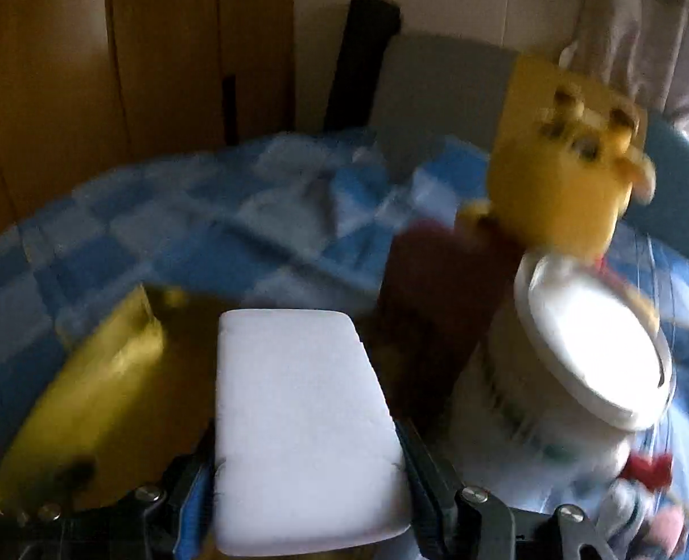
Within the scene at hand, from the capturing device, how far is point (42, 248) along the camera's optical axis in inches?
17.99

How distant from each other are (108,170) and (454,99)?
0.973 meters

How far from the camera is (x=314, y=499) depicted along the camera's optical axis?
7.4cm

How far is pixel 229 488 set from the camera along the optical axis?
0.072 m

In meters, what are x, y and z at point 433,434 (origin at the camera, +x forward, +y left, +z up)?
(0.241, -0.070, -0.115)

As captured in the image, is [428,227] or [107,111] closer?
[428,227]

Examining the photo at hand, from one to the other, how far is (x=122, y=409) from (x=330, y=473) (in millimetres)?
270

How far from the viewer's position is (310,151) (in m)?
0.728

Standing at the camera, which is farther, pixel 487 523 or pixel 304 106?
pixel 304 106

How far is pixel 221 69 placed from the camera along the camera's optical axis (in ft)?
3.264

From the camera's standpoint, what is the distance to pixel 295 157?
71.6 cm

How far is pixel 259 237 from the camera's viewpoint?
474 mm

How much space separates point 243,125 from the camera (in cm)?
119.6

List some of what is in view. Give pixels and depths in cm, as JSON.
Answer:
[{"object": "white foam block", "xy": [300, 423], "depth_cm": 9.4}, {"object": "gold foil bag", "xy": [89, 400], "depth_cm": 25.0}, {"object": "white protein tub", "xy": [573, 362], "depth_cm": 12.4}, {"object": "dark red box", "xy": [437, 288], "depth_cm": 26.7}]

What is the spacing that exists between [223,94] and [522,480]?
129.3 centimetres

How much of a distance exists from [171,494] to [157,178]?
75.5 cm

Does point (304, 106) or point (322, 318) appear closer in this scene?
point (322, 318)

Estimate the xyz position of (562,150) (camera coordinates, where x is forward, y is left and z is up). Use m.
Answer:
(0.189, -0.146, 0.091)
